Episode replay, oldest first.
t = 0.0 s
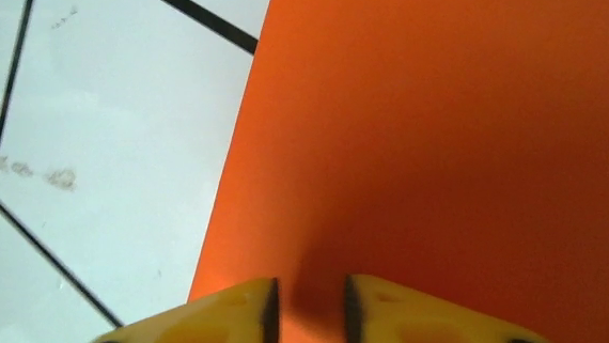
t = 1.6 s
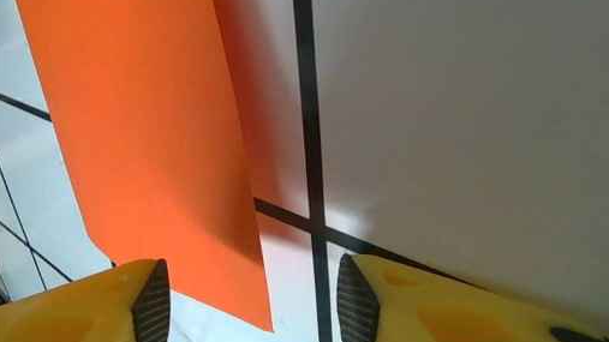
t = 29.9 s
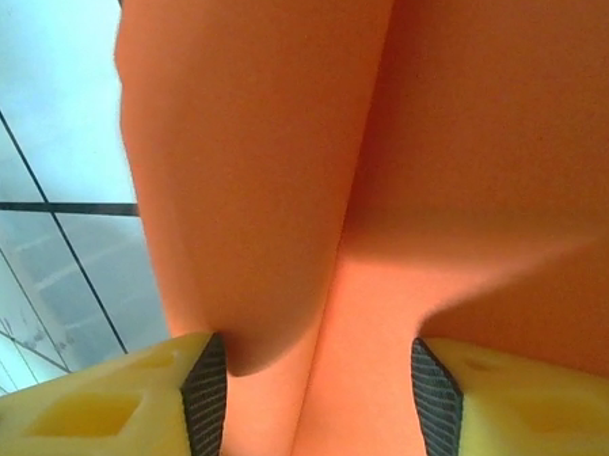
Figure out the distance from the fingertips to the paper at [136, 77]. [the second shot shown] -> around 5.8 centimetres
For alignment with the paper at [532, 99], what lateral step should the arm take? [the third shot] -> right 2.3 centimetres
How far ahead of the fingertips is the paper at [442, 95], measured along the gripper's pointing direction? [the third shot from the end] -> around 0.9 centimetres
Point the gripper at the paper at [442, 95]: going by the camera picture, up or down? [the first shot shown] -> up
